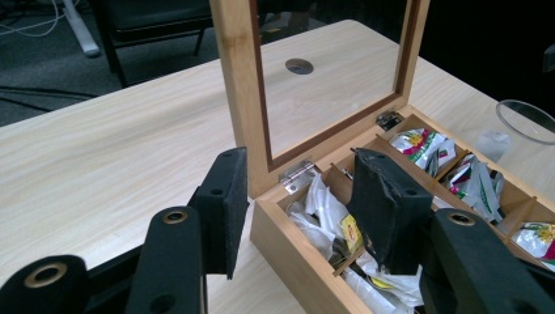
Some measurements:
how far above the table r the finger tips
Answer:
The drop is 0.180 m.
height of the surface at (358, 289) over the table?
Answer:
Its height is 0.068 m.
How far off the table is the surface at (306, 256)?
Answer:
Its height is 0.074 m.
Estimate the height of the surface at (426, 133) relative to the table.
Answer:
Its height is 0.065 m.
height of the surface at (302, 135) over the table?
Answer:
It's 0.097 m up.
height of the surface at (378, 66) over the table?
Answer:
Its height is 0.126 m.
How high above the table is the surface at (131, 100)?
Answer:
It's 0.000 m up.
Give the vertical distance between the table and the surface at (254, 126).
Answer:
It's 0.132 m up.
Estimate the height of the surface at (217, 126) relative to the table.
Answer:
It's 0.000 m up.
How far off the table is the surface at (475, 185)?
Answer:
It's 0.073 m up.
